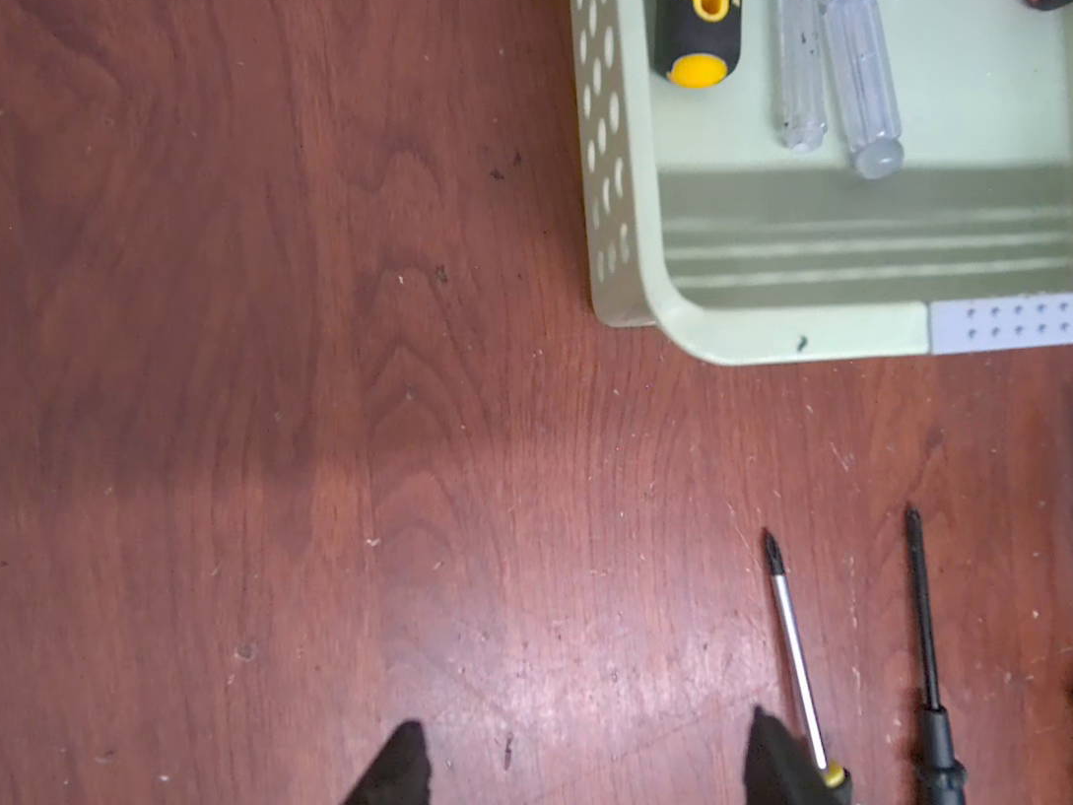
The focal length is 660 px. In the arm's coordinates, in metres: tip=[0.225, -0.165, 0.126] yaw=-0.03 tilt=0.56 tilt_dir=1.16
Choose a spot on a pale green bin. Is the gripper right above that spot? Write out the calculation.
Pale green bin: pixel (789, 333)
Where the gripper would land: (513, 545)
Gap right in the image: about 0.048 m
Gap up in the image: about 0.056 m
Image right, in the arm's axes = (cos(yaw), sin(yaw)) = (cos(-0.03), sin(-0.03)) = (1.000, -0.030)
Image up, in the arm's axes = (-sin(yaw), cos(yaw)) = (0.030, 1.000)
Move = gap right * image right + gap up * image up = 0.048 * (1.000, -0.030) + 0.056 * (0.030, 1.000) = (0.050, 0.055) m
Target = tip + move = (0.225, -0.165) + (0.050, 0.055) = (0.275, -0.110) m
Distance to move = sqrt(0.050^2 + 0.055^2) = 0.074 m
Lined up (within 0.02 m)? 0.074 >= 0.02, so no
